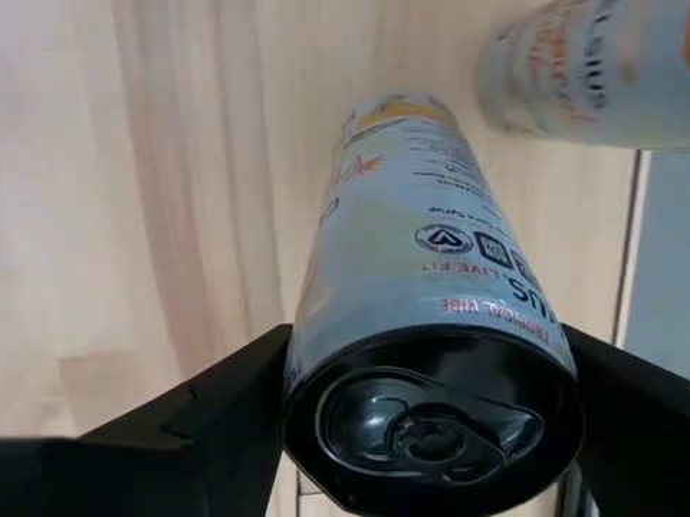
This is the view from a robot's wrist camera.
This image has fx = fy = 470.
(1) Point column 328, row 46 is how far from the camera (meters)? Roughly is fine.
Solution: 0.21 m
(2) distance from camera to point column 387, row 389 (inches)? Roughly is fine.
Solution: 3 in
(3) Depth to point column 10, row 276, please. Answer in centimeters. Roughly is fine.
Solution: 28 cm
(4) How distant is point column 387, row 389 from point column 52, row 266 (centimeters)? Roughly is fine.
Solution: 26 cm
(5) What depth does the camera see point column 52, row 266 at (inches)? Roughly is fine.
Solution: 11 in
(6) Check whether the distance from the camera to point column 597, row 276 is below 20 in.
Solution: yes
